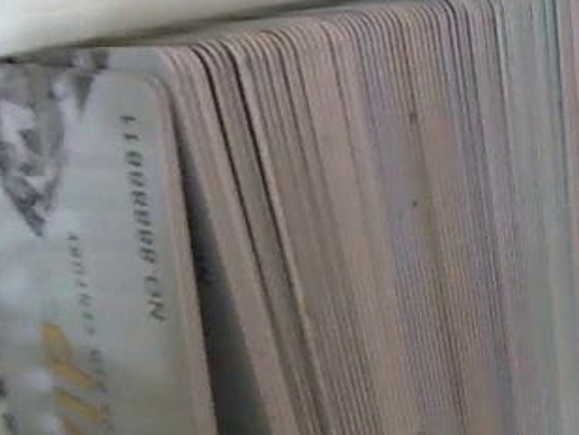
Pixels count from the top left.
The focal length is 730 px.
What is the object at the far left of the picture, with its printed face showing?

A silver-grey VIP card

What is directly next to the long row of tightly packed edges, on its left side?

A card with its face showing

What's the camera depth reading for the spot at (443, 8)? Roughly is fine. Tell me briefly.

The distance between the lens and the spot at (443, 8) is 0.09 m.

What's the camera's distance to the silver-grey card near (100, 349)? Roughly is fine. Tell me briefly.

The z-distance from the camera to the silver-grey card near (100, 349) is 0.10 m.

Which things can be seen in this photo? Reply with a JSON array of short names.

["silver-grey VIP card", "row of stacked cards", "whitish surface at the top"]

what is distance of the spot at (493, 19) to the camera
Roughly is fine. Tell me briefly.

From where the picture was taken, the spot at (493, 19) is about 0.09 m away.

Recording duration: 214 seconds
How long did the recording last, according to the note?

The recording lasted 214 seconds.

